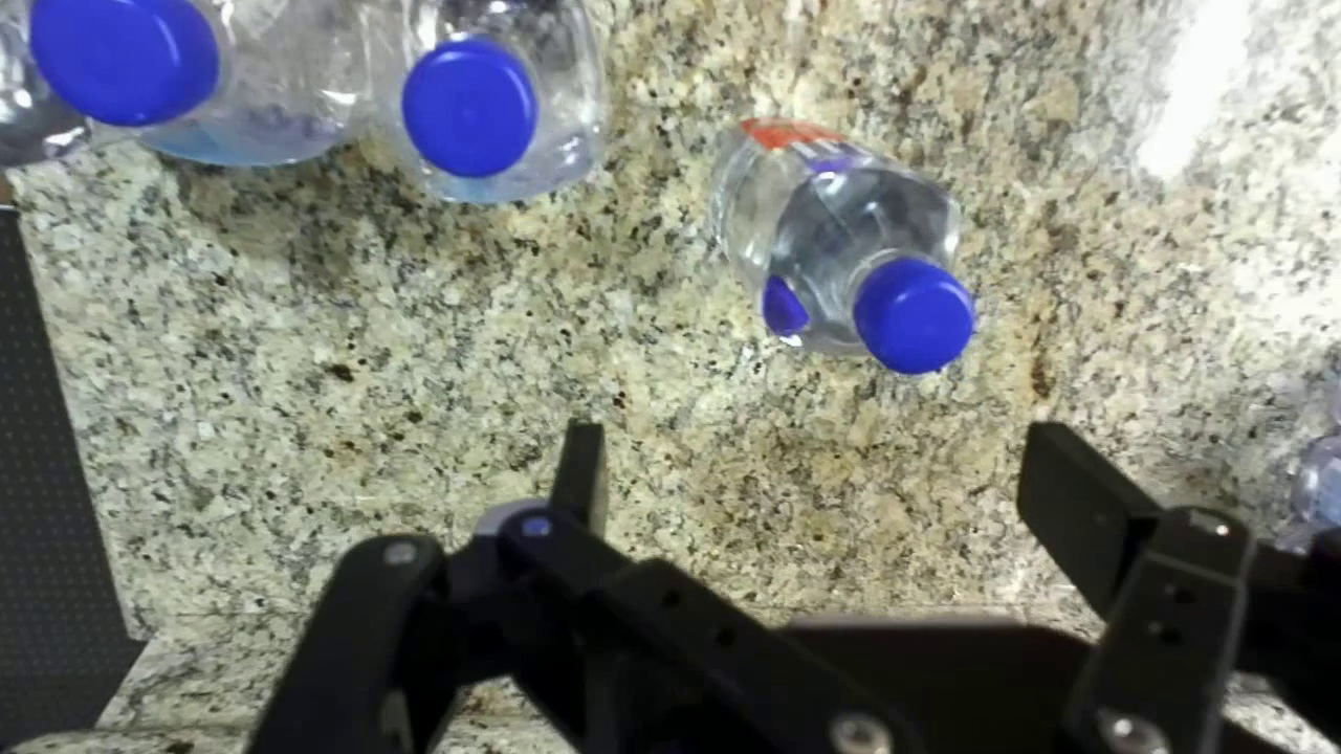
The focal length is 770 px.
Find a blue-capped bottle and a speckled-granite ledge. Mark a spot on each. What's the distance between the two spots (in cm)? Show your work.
Blue-capped bottle: pixel (835, 226), depth ~ 23.2 cm
Speckled-granite ledge: pixel (342, 341), depth ~ 37.9 cm
Gap across the image ~ 21.4 cm
Depth gap = 37.9 - 23.2 = 14.7 cm
Straight-line distance = sqrt(gap across the image**2 + depth gap**2) = sqrt(21.4**2 + 14.7**2) = 26.0 cm
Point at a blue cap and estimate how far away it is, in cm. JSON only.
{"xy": [123, 50], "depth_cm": 15.3}
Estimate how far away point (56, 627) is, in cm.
56.2
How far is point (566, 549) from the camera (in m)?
0.112
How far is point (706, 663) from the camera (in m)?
0.081
